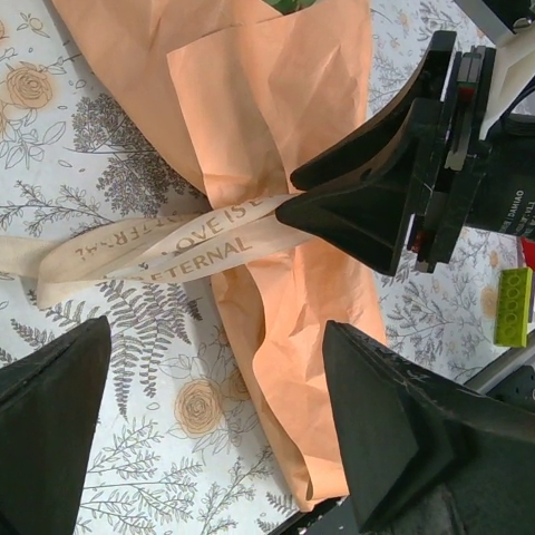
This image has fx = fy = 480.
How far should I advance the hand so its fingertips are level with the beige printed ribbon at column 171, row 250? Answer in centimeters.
Roughly 11.4 cm
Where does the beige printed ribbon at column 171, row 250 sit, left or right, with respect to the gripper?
Left
